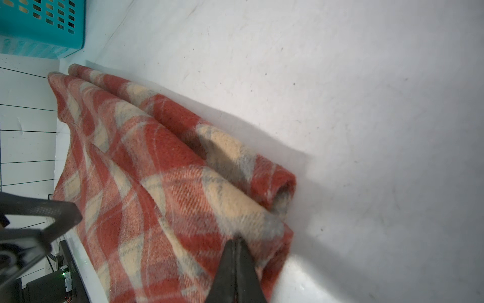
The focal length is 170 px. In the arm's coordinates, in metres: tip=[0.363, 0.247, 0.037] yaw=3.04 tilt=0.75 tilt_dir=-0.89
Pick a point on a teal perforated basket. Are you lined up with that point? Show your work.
Teal perforated basket: pixel (39, 26)
Spot straight below the gripper: (254, 233)
Offset right in the image ~ -0.352 m
Offset up in the image ~ 0.240 m
Image right, in the arm's axes = (cos(yaw), sin(yaw)) = (cos(3.04), sin(3.04)) = (-0.995, 0.101)
Image up, in the arm's axes = (-sin(yaw), cos(yaw)) = (-0.101, -0.995)
Move = offset right * image right + offset up * image up = -0.352 * (-0.995, 0.101) + 0.240 * (-0.101, -0.995) = (0.326, -0.274) m
Target = tip + move = (0.363, 0.247) + (0.326, -0.274) = (0.689, -0.027) m
Distance to move = sqrt(0.326**2 + (-0.274)**2) = 0.426 m
Lined up (within 0.02 m)? 0.426 >= 0.02, so no
